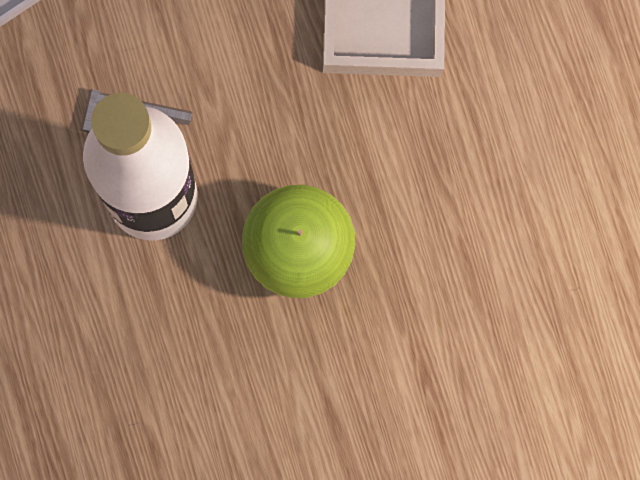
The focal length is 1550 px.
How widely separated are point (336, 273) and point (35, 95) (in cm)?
24.1

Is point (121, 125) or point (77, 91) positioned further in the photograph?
point (77, 91)

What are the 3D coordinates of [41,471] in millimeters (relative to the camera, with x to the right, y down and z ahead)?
(-180, 150, 1002)

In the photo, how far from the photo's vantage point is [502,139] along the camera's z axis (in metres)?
1.043

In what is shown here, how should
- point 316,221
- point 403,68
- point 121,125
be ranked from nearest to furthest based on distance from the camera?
1. point 121,125
2. point 316,221
3. point 403,68

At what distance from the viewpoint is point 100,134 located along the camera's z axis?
80.0cm

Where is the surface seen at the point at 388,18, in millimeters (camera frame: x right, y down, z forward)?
(46, -150, 1049)

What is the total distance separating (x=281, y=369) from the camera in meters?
1.016

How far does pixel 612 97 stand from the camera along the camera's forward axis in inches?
41.35

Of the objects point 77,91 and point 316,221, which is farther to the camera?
point 77,91

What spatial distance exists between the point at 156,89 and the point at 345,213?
0.530ft

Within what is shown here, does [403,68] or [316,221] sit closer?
[316,221]

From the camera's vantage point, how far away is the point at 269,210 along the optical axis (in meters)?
0.970

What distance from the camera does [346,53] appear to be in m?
1.045

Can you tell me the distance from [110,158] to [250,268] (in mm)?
176

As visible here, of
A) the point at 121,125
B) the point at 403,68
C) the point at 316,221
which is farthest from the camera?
the point at 403,68

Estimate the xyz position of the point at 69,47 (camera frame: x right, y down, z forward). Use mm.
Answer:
(-169, -130, 1042)

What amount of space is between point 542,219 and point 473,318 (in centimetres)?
8.2

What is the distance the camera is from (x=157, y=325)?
1018 millimetres

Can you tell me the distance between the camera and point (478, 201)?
1037 millimetres

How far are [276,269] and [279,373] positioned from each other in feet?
0.280

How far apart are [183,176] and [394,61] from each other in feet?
0.654

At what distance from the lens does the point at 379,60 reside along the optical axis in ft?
3.364
